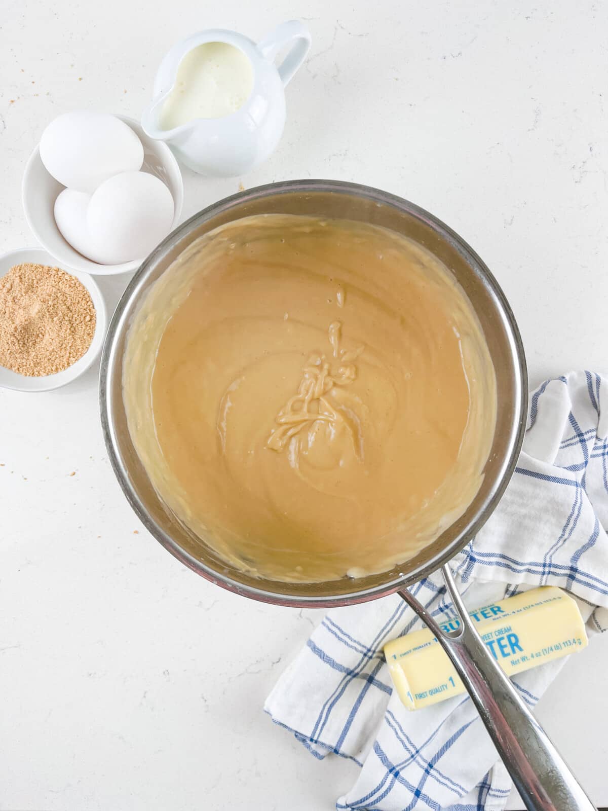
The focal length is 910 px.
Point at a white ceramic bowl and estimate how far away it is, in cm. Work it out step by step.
Position in the image: (50, 188)
Opposite edges: (32, 229), (178, 166)
Span in the image = √((178 - 32)² + (229 - 166)²) = 159 px
True span ≈ 9.3 cm
Depth = focal length × true span / span in the image = 910 × 9.3 / 159 = 53.2 cm
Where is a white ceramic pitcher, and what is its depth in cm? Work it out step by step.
Position in the image: (240, 125)
Opposite edges: (180, 159), (305, 28)
Span in the image = √((305 - 180)² + (159 - 28)²) = 181 px
True span ≈ 10.0 cm
Depth = focal length × true span / span in the image = 910 × 10.0 / 181 = 50.3 cm
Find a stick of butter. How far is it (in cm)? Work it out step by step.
Position in the image: (502, 637)
Opposite edges: (391, 676), (579, 612)
Span in the image = √((579 - 391)² + (676 - 612)²) = 199 px
True span ≈ 11.8 cm
Depth = focal length × true span / span in the image = 910 × 11.8 / 199 = 54.0 cm
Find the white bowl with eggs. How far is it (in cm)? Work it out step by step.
Position in the image: (74, 214)
Opposite edges: (33, 233), (178, 166)
Span in the image = √((178 - 33)² + (233 - 166)²) = 160 px
True span ≈ 9.3 cm
Depth = focal length × true span / span in the image = 910 × 9.3 / 160 = 52.9 cm
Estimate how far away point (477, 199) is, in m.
0.566
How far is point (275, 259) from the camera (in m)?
0.495
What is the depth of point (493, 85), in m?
0.566
